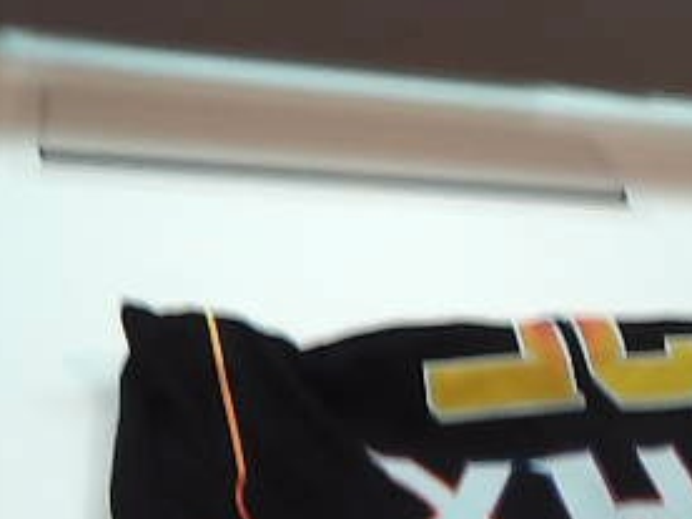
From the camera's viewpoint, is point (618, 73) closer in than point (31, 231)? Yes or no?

no

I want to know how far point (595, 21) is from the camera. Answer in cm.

approx. 79.9cm

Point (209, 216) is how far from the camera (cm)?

approx. 62.9cm

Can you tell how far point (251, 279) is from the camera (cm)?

approx. 58.6cm

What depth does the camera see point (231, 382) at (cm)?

approx. 47.5cm

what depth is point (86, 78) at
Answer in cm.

approx. 74.5cm

